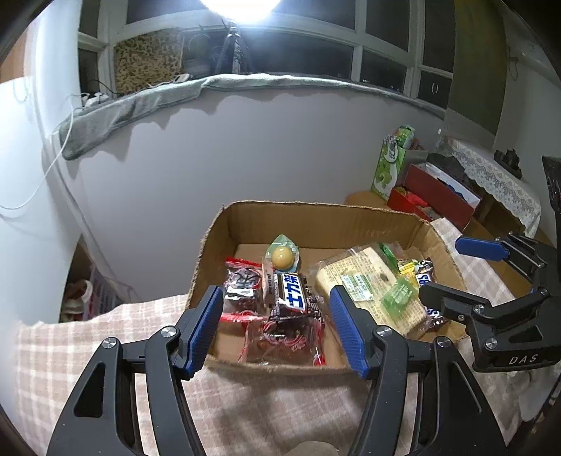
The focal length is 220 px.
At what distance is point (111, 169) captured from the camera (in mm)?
419

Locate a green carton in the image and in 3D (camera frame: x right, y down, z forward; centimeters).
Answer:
[391, 161], at (44.7, -27.8, 72.4)

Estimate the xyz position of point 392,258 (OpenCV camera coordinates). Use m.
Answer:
(0.129, 0.028, 0.214)

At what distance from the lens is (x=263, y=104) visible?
487 mm

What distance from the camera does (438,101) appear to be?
1351mm

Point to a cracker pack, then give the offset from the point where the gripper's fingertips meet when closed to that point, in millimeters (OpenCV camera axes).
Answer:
(365, 281), offset (86, 11, 63)

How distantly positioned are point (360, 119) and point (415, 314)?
671 millimetres

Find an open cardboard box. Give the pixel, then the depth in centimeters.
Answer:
(316,207), 24.2 centimeters

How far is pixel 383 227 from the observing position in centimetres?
25.2

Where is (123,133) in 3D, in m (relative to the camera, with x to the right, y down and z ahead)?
(-0.370, -0.242, 0.383)

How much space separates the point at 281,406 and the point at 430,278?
20.4 centimetres

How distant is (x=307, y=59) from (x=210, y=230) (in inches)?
55.52

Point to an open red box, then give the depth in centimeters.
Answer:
[438,196], 61.4 centimeters

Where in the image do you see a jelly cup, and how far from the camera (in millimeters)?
[282,254], 234 millimeters

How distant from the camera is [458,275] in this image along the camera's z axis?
0.544 feet

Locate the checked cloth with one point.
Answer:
(105, 333)

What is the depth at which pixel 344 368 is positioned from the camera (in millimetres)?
116

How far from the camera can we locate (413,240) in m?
0.26

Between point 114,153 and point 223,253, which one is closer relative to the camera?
point 223,253

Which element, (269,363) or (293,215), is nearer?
(269,363)

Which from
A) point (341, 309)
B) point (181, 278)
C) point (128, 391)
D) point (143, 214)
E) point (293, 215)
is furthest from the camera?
point (181, 278)

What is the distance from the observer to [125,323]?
18.2 cm

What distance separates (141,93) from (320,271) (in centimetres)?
53.0
